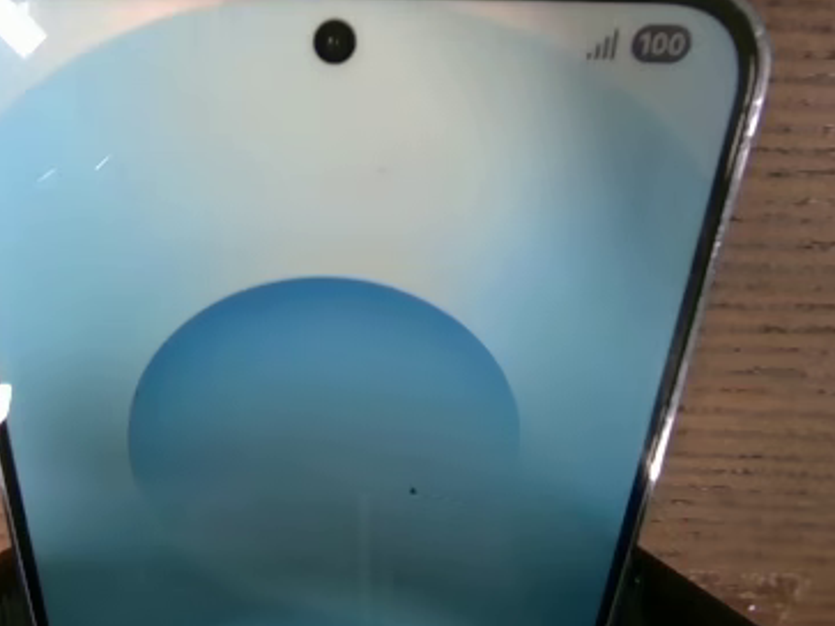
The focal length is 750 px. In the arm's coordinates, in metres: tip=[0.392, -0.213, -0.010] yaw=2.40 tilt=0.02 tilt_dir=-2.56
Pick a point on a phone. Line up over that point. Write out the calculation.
Phone: pixel (336, 189)
Spot straight below the gripper: (313, 586)
Error right in the picture ≈ 0.002 m
Error up in the picture ≈ 0.052 m
Picture right, in the arm's axes = (cos(yaw), sin(yaw)) = (cos(2.40), sin(2.40)) = (-0.737, 0.675)
Picture up, in the arm's axes = (-sin(yaw), cos(yaw)) = (-0.675, -0.737)
Move = error right × picture right + error up × picture up = 0.002 × (-0.737, 0.675) + 0.052 × (-0.675, -0.737) = (-0.037, -0.037) m
Target = tip + move = (0.392, -0.213) + (-0.037, -0.037) = (0.355, -0.250) m
Length of the move = √((-0.037)² + (-0.037)²) = 0.052 m
Lined up to begin with (within 0.02 m)? 0.052 ≥ 0.02, so no
